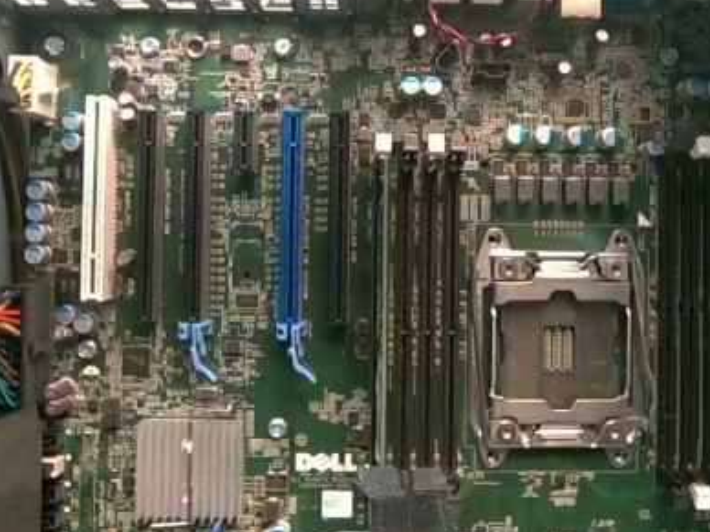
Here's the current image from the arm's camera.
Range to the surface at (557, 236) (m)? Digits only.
0.318
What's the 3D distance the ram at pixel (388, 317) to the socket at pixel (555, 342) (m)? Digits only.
0.074
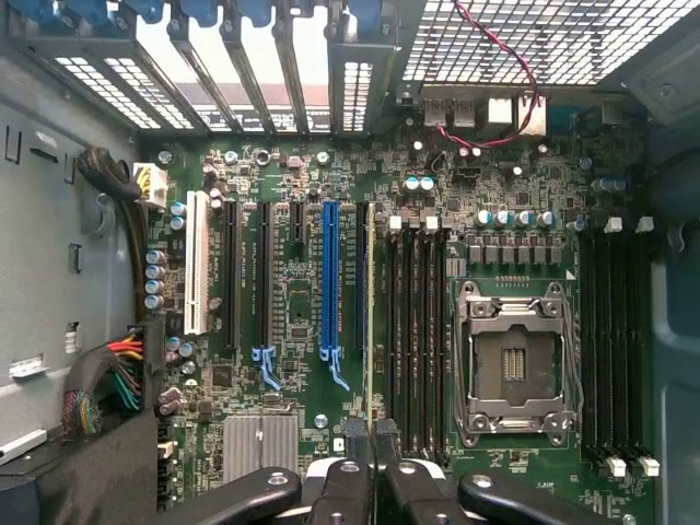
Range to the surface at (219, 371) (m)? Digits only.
0.266
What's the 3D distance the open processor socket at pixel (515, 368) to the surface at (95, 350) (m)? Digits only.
0.239
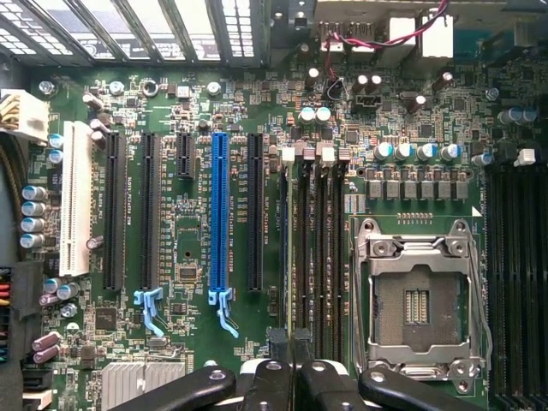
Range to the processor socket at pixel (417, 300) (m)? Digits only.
0.200
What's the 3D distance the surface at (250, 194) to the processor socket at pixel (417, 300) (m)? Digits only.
0.117
